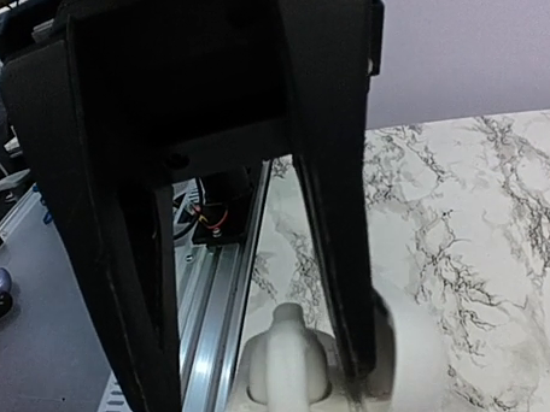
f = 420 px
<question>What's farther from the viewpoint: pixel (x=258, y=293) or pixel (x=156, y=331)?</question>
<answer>pixel (x=258, y=293)</answer>
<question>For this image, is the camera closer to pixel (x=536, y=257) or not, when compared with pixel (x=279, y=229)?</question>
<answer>Yes.</answer>
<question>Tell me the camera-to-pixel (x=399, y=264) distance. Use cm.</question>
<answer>39.4</answer>
